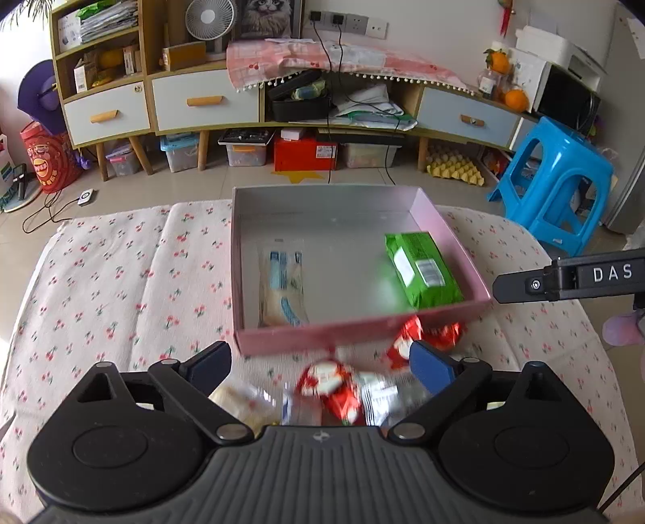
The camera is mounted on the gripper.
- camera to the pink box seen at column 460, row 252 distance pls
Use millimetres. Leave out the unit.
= 317
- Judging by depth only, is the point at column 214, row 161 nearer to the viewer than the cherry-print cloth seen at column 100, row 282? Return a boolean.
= False
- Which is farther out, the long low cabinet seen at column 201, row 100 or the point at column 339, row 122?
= point at column 339, row 122
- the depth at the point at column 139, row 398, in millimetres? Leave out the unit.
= 80
